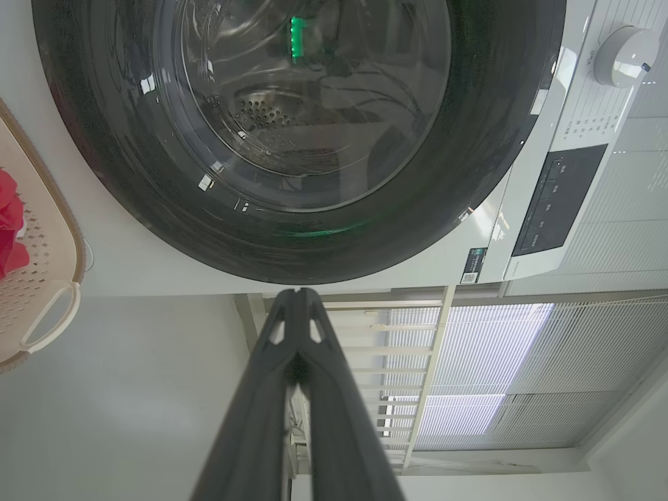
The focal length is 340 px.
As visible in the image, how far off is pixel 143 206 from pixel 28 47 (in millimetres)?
188

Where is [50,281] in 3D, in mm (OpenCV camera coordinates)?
(-356, 40, 387)

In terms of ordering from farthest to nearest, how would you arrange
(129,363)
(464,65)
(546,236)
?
(129,363) → (546,236) → (464,65)

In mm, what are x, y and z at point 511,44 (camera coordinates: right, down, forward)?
(150, -174, 294)

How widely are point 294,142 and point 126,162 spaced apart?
0.608ft

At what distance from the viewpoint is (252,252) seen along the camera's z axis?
1.341 ft

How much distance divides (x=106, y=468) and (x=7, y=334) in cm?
46.3

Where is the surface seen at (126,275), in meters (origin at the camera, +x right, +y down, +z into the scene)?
(-0.305, 0.038, 0.471)

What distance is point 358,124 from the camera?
37.5 centimetres

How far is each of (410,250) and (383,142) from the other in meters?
0.127

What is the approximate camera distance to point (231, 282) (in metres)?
0.486

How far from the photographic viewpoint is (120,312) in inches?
27.34

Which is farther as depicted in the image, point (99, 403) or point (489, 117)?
point (99, 403)

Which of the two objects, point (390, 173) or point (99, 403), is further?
point (99, 403)

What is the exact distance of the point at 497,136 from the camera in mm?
340

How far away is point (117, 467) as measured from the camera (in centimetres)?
66.4

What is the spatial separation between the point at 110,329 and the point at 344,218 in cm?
58.1

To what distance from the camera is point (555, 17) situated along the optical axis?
277 mm

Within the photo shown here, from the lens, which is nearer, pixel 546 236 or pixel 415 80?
pixel 415 80

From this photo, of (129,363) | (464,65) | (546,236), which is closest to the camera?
(464,65)

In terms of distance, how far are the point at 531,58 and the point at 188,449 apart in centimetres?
122.7

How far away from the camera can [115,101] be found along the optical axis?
304 millimetres

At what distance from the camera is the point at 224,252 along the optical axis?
0.403m
